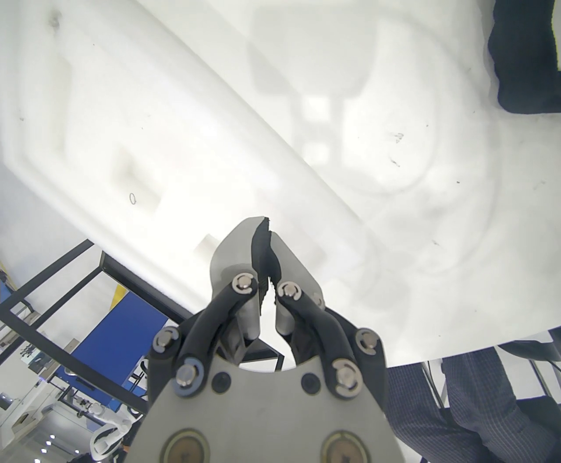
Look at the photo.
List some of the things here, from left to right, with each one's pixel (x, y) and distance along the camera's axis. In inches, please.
1. blue panel: [114, 348], 61.2 in
2. black object: [117, 387], 19.1 in
3. black object: [175, 311], 37.4 in
4. black metal frame: [176, 313], 37.7 in
5. black object: [221, 382], 2.3 in
6. black object: [310, 383], 2.3 in

